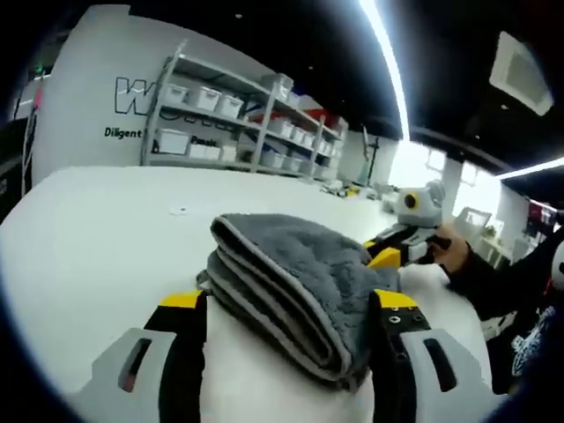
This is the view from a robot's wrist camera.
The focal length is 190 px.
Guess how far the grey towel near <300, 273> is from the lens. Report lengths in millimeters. ~131 mm
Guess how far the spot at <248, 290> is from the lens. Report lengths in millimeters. ~143 mm
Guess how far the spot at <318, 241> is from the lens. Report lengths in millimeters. ~181 mm
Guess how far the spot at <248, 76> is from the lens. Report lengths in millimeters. ~2875 mm
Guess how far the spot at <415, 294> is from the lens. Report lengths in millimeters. ~234 mm
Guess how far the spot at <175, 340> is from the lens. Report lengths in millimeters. ~58 mm
